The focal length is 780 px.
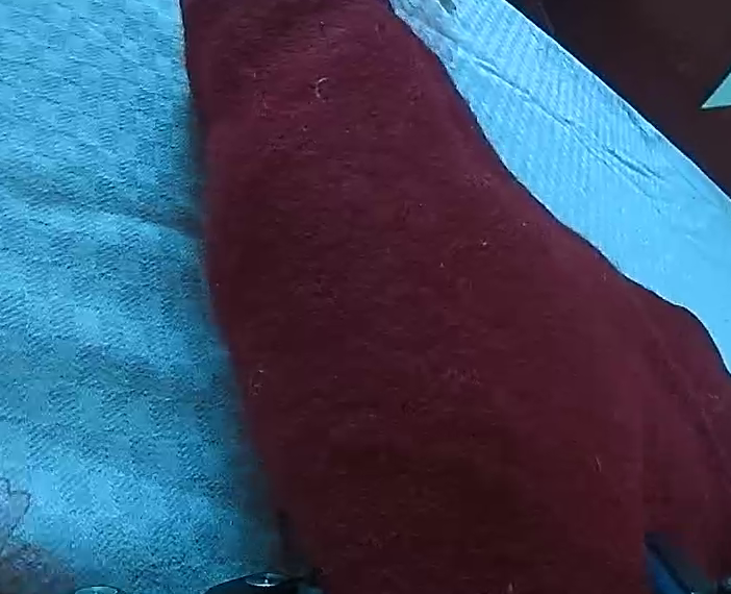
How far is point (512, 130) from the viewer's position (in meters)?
0.37

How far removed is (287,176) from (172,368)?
1.73 inches

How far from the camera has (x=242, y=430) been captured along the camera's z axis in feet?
0.52

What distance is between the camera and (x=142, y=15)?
19.6cm

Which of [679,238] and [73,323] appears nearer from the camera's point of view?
[73,323]

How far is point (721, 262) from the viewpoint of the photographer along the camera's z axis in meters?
0.62

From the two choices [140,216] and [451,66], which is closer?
[140,216]

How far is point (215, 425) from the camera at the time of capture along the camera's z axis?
15.5 cm

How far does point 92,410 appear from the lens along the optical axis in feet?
0.44

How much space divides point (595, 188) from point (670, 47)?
1087 mm

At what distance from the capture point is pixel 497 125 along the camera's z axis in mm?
357

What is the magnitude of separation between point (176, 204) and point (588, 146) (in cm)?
34.5

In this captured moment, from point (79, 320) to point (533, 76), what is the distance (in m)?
0.36

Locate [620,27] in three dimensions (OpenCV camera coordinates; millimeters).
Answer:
(479, -538, 1411)

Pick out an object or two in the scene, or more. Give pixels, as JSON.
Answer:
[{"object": "dark red fuzzy knit garment", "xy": [426, 307]}]

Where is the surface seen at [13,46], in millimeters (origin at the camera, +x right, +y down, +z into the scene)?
(-81, -56, 157)

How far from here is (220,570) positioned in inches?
5.46
